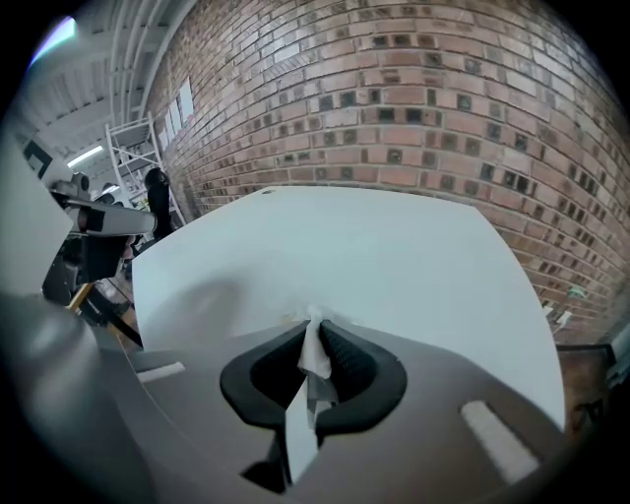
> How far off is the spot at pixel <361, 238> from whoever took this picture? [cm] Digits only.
22.5
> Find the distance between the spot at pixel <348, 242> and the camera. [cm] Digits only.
21.9
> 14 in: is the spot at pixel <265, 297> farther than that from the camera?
No.
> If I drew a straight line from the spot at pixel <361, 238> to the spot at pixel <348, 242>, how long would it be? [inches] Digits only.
0.9
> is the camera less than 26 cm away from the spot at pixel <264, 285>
Yes.
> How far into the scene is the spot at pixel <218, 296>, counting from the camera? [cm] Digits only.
15.4
